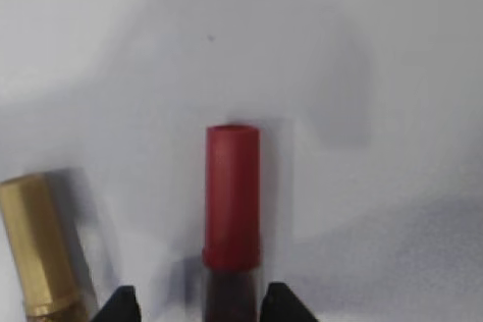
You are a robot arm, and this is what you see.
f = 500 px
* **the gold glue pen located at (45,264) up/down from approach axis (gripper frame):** 0.9 centimetres up.
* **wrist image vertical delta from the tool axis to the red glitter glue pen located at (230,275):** 1.0 centimetres up.
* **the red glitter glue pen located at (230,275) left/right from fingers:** 0.7 centimetres right.
